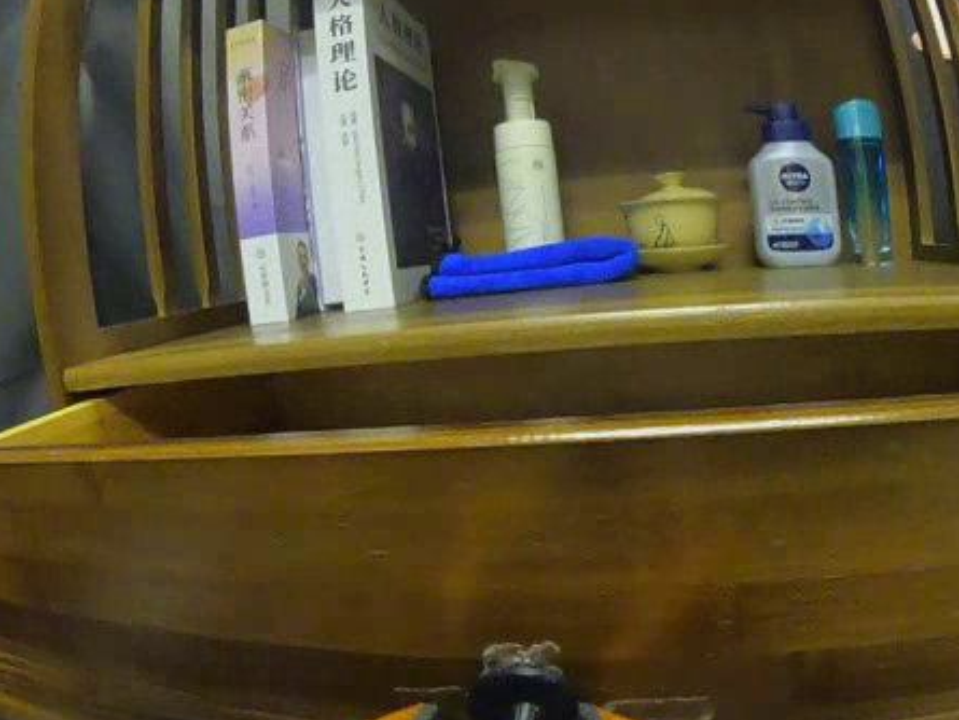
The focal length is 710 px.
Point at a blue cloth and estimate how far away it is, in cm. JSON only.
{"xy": [591, 261], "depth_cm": 44.6}
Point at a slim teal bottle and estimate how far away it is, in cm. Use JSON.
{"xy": [860, 126], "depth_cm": 42.5}
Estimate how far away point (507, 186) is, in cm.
48.3
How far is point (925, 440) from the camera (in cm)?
11.8
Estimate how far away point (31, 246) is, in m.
0.294
